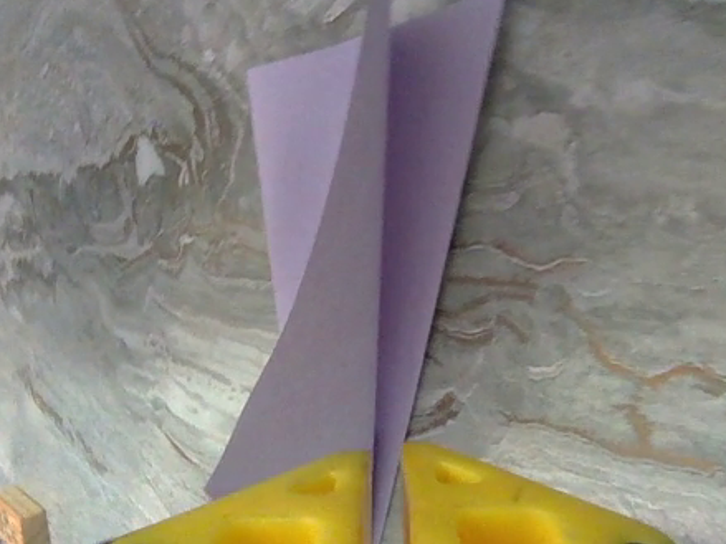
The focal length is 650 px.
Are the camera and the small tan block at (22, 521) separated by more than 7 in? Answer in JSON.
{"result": true}

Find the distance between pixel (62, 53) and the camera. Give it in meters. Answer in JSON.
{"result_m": 0.284}

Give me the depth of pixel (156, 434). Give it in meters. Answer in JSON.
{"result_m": 0.272}

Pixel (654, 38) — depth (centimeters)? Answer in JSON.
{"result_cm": 10.6}

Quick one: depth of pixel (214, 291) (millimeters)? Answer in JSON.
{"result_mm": 222}

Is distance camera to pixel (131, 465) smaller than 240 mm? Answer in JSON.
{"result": false}

